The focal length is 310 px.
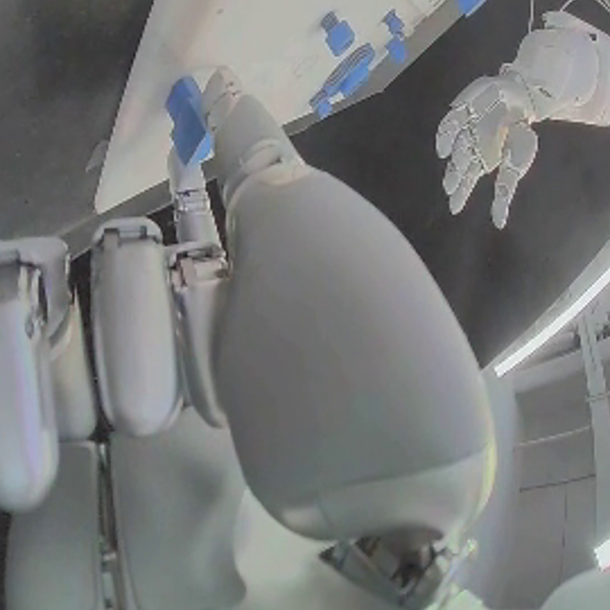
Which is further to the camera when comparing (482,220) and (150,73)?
(482,220)

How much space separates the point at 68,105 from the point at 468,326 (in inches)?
55.75

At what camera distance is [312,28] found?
0.386ft

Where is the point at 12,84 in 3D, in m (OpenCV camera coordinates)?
(-0.079, -0.042, 0.047)

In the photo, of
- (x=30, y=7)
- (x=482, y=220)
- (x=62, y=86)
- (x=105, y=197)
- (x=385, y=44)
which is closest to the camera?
(x=30, y=7)

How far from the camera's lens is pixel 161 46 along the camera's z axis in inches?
2.87

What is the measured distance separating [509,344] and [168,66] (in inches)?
60.35

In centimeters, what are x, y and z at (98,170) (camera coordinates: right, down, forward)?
(-10.3, -4.9, 12.2)

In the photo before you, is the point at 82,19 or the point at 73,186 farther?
the point at 73,186

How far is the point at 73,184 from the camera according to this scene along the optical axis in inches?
4.47

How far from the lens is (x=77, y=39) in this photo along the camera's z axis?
5.4 centimetres

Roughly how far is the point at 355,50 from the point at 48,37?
253mm

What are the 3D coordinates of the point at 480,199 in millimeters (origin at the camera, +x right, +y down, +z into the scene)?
(658, -277, 1011)

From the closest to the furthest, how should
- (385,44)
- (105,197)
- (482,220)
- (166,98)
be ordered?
(166,98), (105,197), (385,44), (482,220)

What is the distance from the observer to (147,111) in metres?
0.104

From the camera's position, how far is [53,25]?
44 millimetres

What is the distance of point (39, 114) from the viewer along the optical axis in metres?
0.064

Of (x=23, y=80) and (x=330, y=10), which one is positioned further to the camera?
(x=330, y=10)

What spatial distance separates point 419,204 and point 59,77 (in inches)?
45.12

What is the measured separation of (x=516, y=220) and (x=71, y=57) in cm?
132.1

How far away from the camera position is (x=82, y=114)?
81mm

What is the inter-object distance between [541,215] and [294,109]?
119.4cm

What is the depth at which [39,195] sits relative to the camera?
0.098 m
